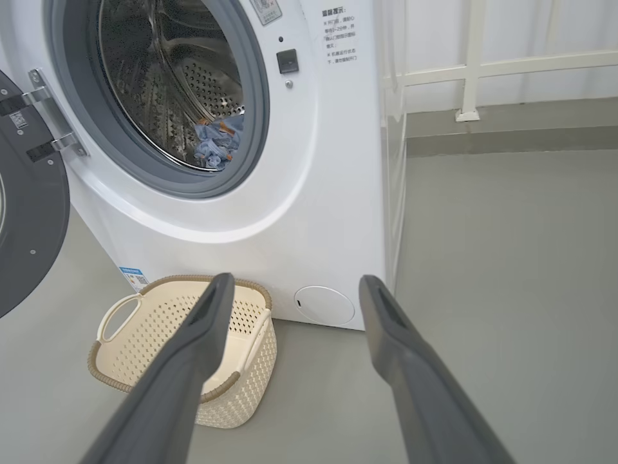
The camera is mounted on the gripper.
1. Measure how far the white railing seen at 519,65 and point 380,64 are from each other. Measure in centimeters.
About 84.5 centimetres.
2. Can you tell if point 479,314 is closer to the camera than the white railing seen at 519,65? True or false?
True.
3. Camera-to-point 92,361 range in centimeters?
About 47.3 centimetres.
